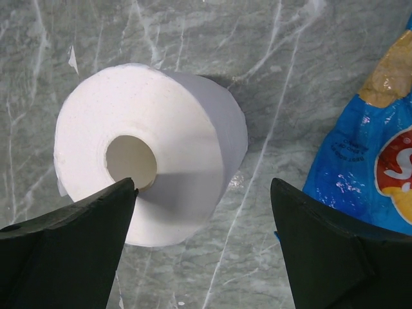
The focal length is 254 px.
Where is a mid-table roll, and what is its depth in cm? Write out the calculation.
Pixel: (151, 174)
Edge pixels: (64, 102), (224, 192)
Size in the image = sqrt((224 - 64)^2 + (192 - 102)^2) = 184 px
True size: about 10.9 cm
Distance = focal length * true size / size in the image = 254 * 10.9 / 184 = 15.0 cm
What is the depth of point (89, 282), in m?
0.094
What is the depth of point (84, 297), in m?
0.091
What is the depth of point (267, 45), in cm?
20.6
